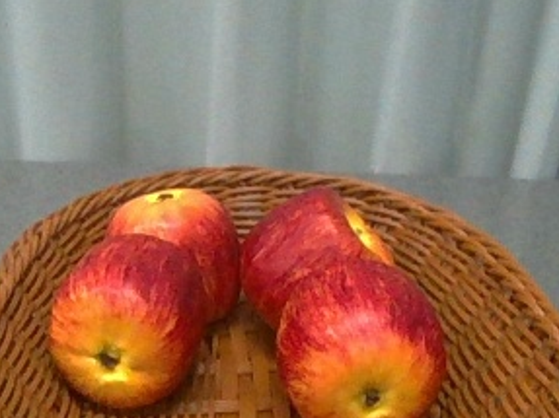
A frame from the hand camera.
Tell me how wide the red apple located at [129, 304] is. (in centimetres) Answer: Something like 6.3 centimetres.
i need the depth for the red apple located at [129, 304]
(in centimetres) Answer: I'd estimate 30.1 centimetres.
